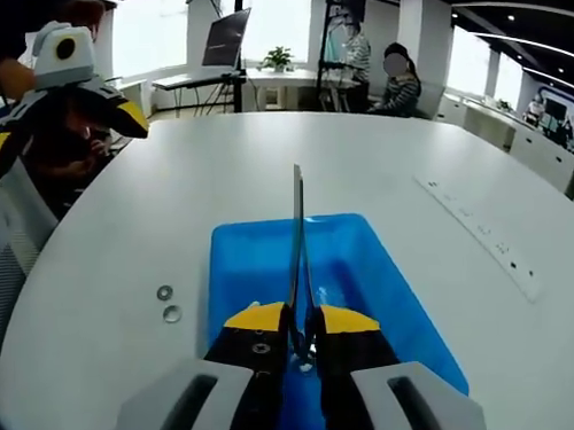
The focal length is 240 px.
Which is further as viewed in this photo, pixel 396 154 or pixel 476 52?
pixel 476 52

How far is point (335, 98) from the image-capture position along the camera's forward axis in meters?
2.09

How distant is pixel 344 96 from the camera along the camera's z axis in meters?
2.12

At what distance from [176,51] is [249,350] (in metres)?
4.80

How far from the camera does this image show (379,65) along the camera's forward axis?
11.135 ft

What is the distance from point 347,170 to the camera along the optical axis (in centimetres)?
38.4

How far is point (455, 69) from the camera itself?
3.33 m

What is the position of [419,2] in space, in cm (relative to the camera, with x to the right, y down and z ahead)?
(210.0, -342.1, 232.5)

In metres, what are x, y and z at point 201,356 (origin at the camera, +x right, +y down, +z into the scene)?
(-0.062, 0.101, 0.145)

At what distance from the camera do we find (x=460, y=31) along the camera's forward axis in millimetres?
2868

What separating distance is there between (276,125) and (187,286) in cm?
49.0

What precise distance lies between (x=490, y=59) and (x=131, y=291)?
6.64 meters

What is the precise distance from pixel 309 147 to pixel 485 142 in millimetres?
747

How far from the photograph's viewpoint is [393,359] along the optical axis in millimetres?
64

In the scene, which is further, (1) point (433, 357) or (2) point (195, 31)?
(2) point (195, 31)

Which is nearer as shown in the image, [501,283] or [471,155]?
[501,283]

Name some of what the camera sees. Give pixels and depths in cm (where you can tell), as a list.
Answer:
- tweezers (297,227)
- container (366,283): 18.1 cm
- power strip (487,232): 25.2 cm
- washers (171,313): 17.1 cm

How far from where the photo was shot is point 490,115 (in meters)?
1.92
